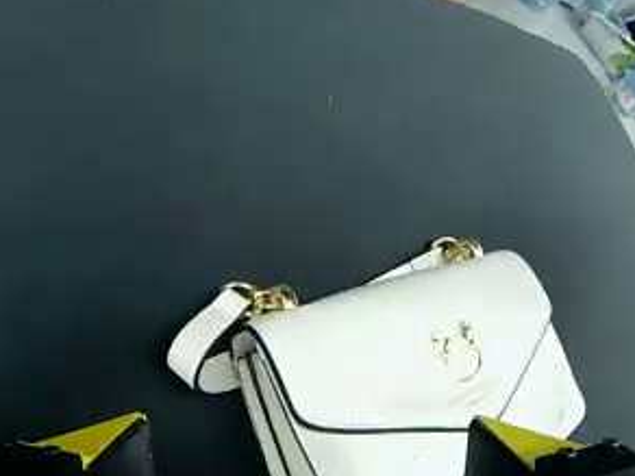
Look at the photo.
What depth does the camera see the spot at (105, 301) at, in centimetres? 22.0 cm.
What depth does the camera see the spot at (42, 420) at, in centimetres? 18.1 cm.
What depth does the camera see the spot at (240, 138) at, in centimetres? 29.9 cm.
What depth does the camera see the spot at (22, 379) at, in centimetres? 18.5 cm.
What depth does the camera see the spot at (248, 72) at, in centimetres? 32.8 cm.
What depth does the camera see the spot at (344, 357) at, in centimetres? 20.7 cm.
